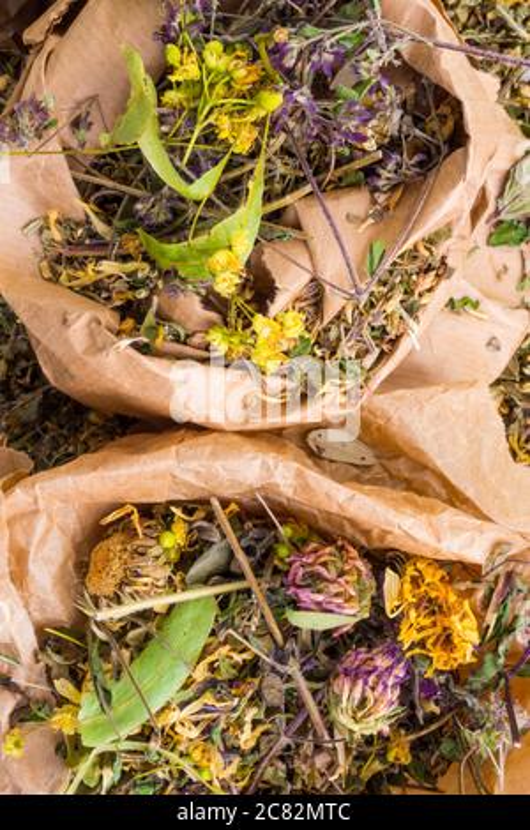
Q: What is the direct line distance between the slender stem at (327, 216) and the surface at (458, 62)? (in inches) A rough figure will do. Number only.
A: 2
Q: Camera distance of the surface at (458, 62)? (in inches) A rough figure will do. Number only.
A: 16
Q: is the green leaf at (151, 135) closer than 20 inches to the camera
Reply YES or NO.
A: YES
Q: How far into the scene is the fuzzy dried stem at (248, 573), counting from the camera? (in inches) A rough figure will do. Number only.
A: 17
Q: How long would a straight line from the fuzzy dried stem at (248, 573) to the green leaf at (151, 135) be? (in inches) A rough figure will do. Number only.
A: 5
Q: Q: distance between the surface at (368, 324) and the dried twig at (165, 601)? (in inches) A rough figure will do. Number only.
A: 4
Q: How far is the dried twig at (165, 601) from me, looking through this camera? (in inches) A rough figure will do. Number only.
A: 17
